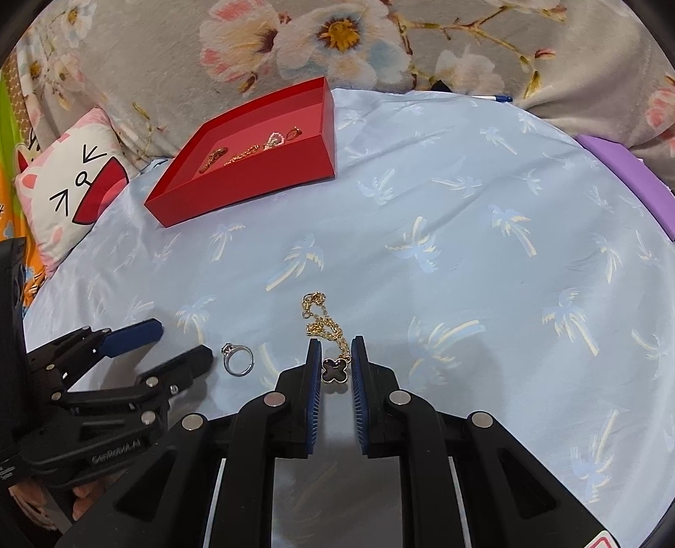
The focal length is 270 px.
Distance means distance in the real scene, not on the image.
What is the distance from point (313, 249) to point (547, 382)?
184 mm

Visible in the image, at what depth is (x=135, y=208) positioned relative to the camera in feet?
1.255

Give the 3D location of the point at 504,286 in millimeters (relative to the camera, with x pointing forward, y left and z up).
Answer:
(149, -108, -7)

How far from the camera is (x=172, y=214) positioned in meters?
0.287

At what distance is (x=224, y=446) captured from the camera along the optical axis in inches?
2.44

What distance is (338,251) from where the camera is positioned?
20.0cm

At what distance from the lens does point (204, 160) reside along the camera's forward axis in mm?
399

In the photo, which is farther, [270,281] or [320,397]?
[270,281]

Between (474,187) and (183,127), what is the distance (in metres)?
0.605

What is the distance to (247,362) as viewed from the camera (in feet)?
0.502

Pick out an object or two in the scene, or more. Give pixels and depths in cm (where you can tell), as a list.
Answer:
- shallow red cardboard tray (249, 190): 26.9 cm
- small stone (239, 359): 15.5 cm
- thin gold chain (324, 322)
- cat-face cushion (71, 185)
- black clover-shaped pendant (335, 370): 13.0 cm

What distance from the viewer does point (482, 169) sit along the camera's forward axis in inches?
9.34

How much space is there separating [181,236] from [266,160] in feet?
0.447

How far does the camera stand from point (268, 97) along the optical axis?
37.8cm

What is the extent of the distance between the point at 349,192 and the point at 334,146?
0.080m

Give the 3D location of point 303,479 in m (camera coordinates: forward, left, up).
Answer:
(0.101, 0.017, -0.099)

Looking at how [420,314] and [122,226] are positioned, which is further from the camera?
[122,226]

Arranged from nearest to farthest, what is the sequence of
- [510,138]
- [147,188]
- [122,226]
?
[510,138] → [122,226] → [147,188]
